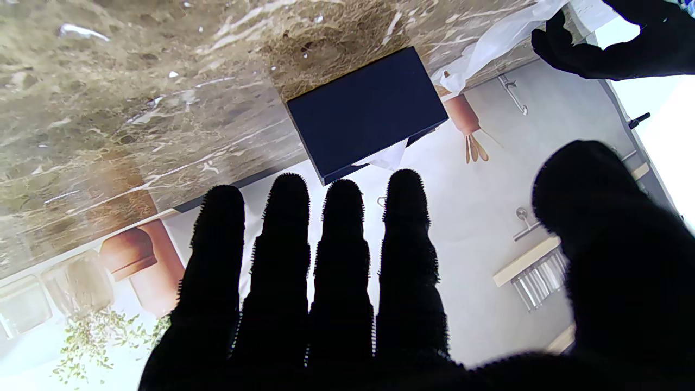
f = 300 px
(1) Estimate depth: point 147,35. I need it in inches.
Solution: Close to 4.9in.
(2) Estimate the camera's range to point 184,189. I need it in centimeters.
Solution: It's roughly 39.2cm from the lens.
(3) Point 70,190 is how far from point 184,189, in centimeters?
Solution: Roughly 15.7cm.
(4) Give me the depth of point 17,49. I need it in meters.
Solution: Around 0.104m.
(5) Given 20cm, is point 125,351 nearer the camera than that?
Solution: No
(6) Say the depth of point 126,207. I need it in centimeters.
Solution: The depth is 34.7cm.
